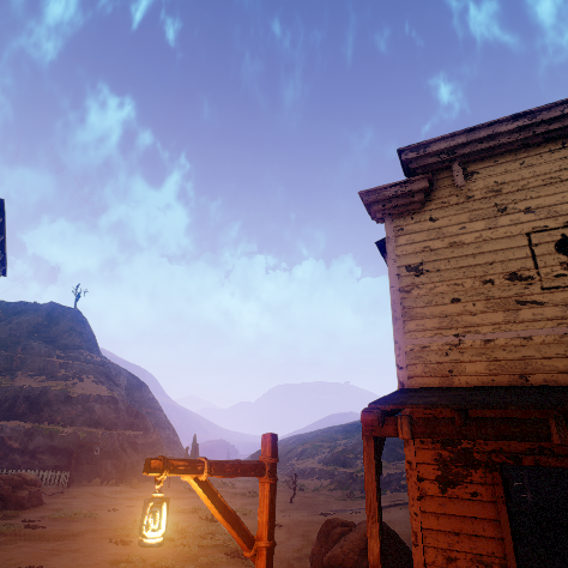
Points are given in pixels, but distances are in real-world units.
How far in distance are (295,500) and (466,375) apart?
81.6 feet

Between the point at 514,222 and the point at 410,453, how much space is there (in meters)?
4.21

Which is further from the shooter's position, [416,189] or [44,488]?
[44,488]

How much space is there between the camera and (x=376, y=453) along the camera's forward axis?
4.67 meters

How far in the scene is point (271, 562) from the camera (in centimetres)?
418

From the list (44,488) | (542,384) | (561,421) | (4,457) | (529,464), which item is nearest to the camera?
(561,421)

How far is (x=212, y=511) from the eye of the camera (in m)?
4.08

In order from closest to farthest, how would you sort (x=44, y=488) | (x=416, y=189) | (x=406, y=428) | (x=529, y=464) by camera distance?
(x=406, y=428) → (x=529, y=464) → (x=416, y=189) → (x=44, y=488)

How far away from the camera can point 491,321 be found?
6.33 m

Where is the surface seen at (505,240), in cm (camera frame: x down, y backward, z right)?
(-74, -673, 371)

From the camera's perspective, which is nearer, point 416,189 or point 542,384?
point 542,384

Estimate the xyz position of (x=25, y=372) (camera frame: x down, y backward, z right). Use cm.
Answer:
(903, -3769, -2651)

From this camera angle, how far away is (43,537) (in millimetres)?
12341

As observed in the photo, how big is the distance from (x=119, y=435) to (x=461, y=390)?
1275 inches

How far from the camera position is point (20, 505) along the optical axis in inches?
658

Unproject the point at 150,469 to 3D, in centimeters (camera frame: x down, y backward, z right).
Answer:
(175, -355, -127)

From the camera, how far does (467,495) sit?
5.61 m

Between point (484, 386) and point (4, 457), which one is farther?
point (4, 457)

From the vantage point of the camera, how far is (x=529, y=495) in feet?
43.0

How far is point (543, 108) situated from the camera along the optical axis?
22.7 feet

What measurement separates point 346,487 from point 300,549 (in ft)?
73.2

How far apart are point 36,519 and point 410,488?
16.2m

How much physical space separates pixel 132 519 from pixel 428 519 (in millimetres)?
15607
